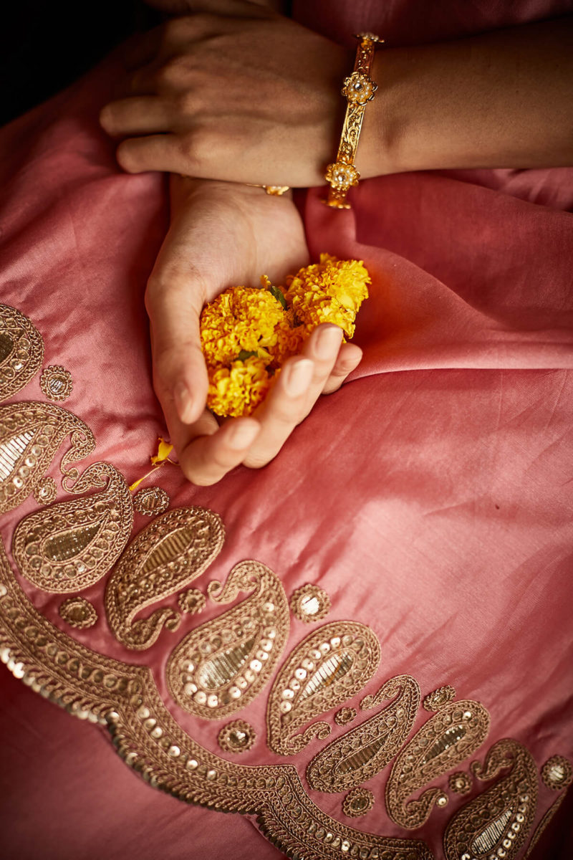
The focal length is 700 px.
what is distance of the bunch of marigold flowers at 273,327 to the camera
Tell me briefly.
Somewhere near 23.0cm.
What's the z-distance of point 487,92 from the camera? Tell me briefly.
23.9cm or so.
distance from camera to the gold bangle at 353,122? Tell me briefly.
Somewhere near 25.5cm.
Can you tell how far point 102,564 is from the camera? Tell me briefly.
20.9cm.
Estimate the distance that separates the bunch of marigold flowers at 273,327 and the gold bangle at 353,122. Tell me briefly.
roughly 8.7cm
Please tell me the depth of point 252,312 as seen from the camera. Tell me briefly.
Depth: 22.5cm.
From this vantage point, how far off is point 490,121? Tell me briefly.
I'd say 24.0cm.
